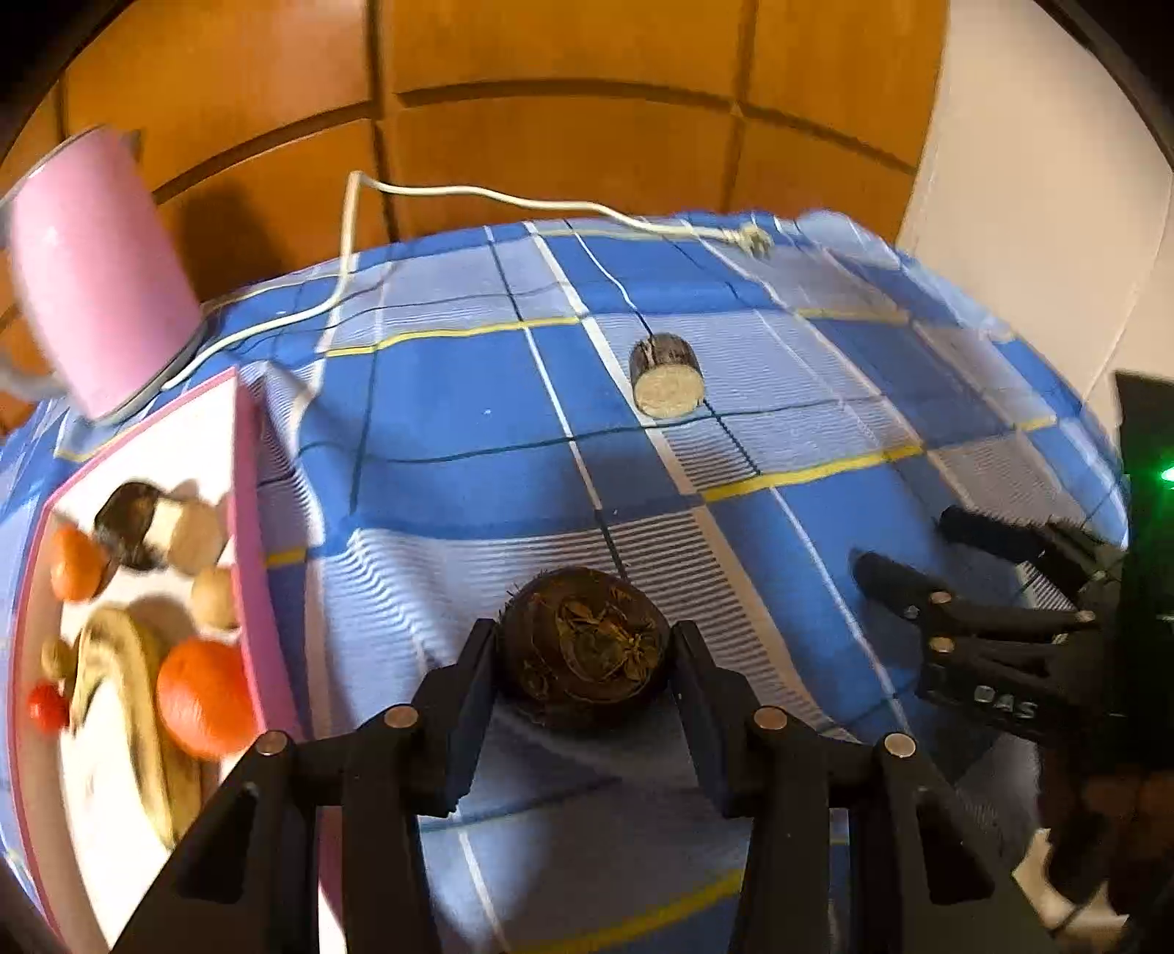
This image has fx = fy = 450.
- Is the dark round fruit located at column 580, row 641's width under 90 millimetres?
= Yes.
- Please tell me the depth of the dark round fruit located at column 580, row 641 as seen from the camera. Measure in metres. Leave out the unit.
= 0.104
